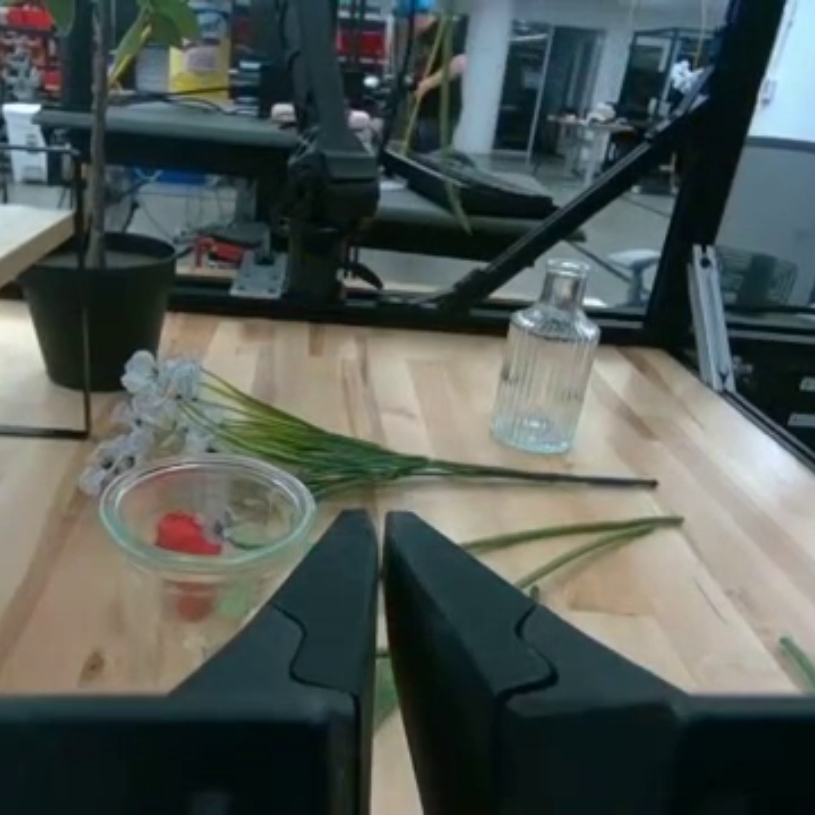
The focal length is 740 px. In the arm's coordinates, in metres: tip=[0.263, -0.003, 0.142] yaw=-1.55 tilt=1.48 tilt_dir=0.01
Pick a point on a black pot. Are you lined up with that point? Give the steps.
Black pot: pixel (123, 290)
Where the gripper would land if lowered straight down: below the picture
Offset right in the picture ≈ -0.138 m
Offset up in the picture ≈ 0.410 m
Picture right, in the arm's axes = (cos(yaw), sin(yaw)) = (cos(-1.55), sin(-1.55)) = (0.021, -1.000)
Picture up, in the arm's axes = (-sin(yaw), cos(yaw)) = (1.000, 0.021)
Move = offset right * picture right + offset up * picture up = -0.138 * (0.021, -1.000) + 0.410 * (1.000, 0.021) = (0.407, 0.147) m
New position = tip + move = (0.263, -0.003) + (0.407, 0.147) = (0.670, 0.144) m
Length of the move = sqrt(0.407^2 + 0.147^2) = 0.433 m
Lined up (within 0.02 m)? 0.433 >= 0.02, so no
